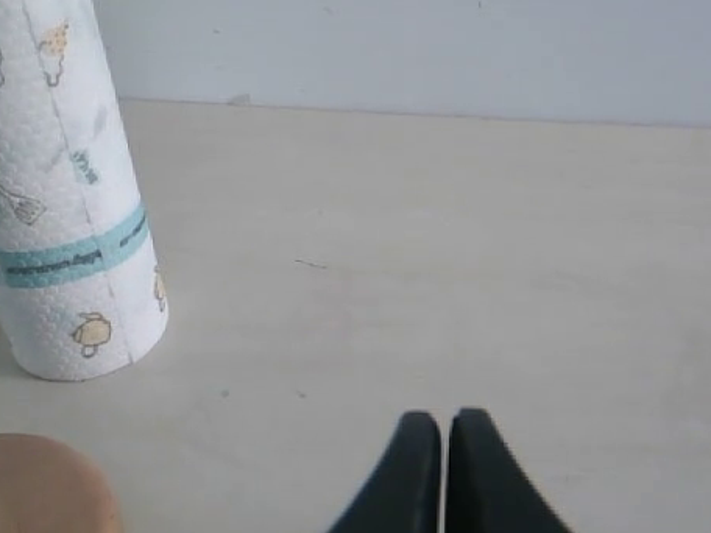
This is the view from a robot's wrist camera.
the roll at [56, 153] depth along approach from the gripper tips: 24.1 centimeters
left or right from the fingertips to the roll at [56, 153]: Left
